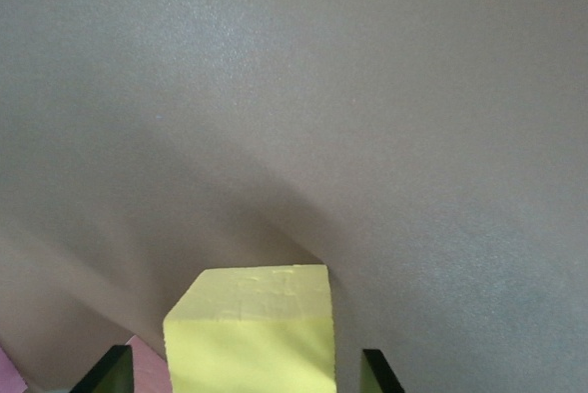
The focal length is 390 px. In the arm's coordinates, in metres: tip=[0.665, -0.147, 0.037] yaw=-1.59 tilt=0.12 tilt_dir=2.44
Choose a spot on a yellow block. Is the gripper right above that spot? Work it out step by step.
Yellow block: at (254, 358)
Spot straight below the gripper: (247, 368)
Offset right in the picture ≈ 0.006 m
Offset up in the picture ≈ 0.017 m
Picture right, in the arm's axes = (cos(yaw), sin(yaw)) = (cos(-1.59), sin(-1.59)) = (-0.019, -1.000)
Picture up, in the arm's axes = (-sin(yaw), cos(yaw)) = (1.000, -0.019)
Move = offset right × picture right + offset up × picture up = 0.006 × (-0.019, -1.000) + 0.017 × (1.000, -0.019) = (0.017, -0.006) m
Goal = tip + move = (0.665, -0.147) + (0.017, -0.006) = (0.682, -0.153) m
Length of the move = √(0.017² + (-0.006)²) = 0.018 m
Lined up (within 0.02 m)? 0.018 < 0.02, so yes
